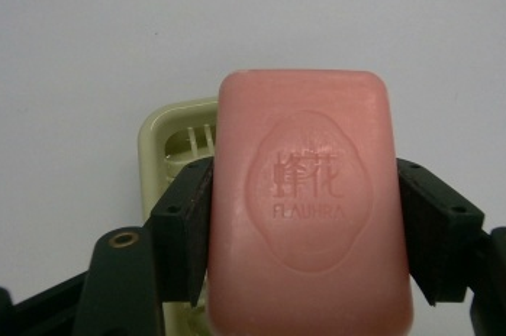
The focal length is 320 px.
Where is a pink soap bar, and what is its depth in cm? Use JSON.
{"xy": [308, 274], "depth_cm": 7.0}
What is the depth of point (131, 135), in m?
0.19
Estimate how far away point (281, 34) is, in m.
0.23
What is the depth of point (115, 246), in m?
0.06
